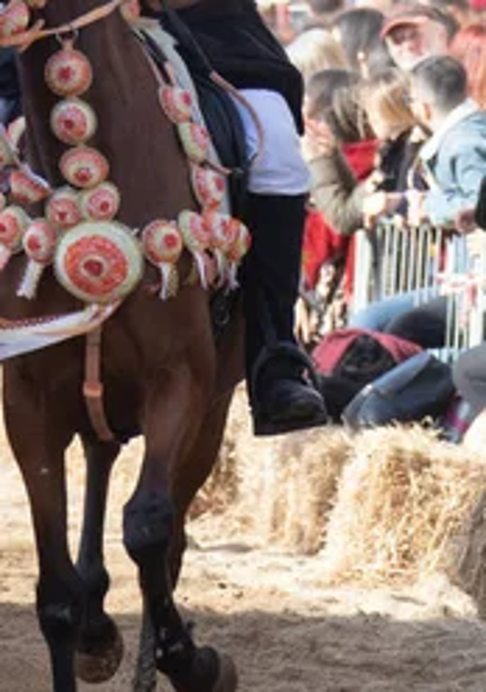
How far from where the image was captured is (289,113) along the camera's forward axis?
8476 mm

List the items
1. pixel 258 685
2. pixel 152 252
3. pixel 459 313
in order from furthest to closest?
1. pixel 459 313
2. pixel 258 685
3. pixel 152 252

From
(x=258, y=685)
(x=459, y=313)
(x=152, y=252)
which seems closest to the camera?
(x=152, y=252)

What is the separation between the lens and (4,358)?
768cm

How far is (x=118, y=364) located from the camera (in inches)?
306

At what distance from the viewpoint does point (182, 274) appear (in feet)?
25.7

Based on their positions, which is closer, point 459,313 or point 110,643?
point 110,643

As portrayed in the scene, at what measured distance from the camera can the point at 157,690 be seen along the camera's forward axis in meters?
9.06

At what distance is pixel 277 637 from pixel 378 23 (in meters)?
5.07

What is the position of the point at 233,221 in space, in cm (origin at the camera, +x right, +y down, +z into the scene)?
(-2, -31, 804)

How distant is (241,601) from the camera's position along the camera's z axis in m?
10.4

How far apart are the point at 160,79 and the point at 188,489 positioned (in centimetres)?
111

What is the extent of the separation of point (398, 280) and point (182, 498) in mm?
4406

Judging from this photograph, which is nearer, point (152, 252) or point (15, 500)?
point (152, 252)

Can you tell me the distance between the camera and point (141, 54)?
7852 mm

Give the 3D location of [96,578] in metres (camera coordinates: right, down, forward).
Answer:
(-0.38, 0.60, 8.30)

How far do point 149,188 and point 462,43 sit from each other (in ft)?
17.0

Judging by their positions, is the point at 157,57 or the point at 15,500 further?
the point at 15,500

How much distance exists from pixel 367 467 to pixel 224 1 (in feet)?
9.07

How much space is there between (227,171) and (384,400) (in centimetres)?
347

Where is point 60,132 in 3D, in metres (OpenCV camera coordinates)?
(-0.43, -0.50, 7.60)

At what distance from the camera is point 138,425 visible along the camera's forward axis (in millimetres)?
7949

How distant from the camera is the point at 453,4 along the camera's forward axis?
46.5 ft
